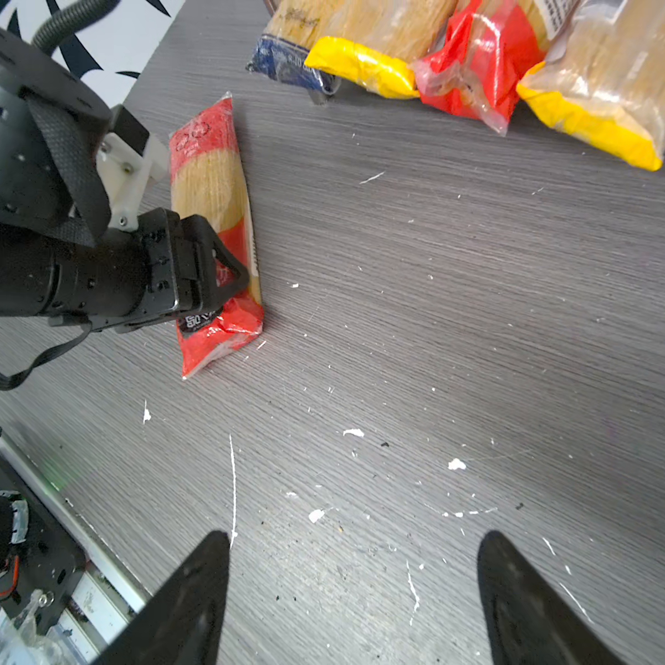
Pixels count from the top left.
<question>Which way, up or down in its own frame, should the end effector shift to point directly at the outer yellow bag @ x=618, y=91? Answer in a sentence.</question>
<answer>Move up.</answer>
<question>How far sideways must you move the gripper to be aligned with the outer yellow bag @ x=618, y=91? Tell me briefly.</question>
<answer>Something like 13.2 cm to the right.</answer>
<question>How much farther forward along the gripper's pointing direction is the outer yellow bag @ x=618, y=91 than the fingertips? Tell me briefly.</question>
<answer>15.4 cm.</answer>
